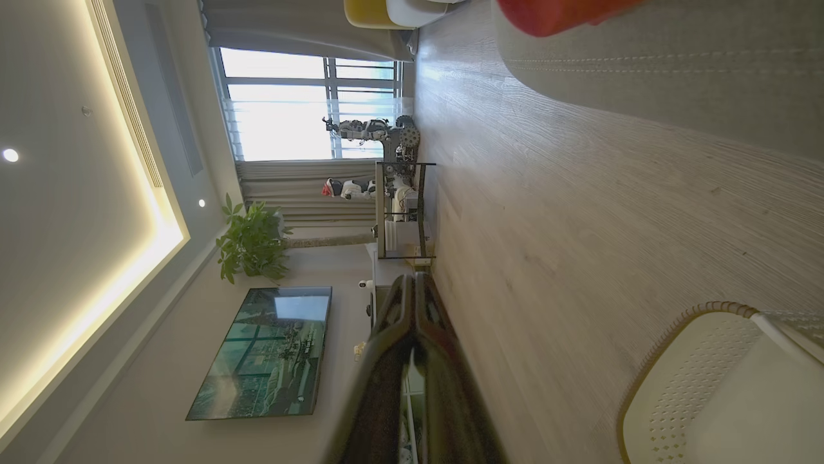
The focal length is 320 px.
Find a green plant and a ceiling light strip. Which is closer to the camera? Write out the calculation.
Green plant: pixel (253, 242), depth ≈ 331.7 cm
Ceiling light strip: pixel (136, 121), depth ≈ 277.2 cm
Compare the depths: 277.2 < 331.7
Answer: ceiling light strip
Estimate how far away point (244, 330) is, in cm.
257.2
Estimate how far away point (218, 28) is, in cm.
304.5
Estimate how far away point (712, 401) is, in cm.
36.7
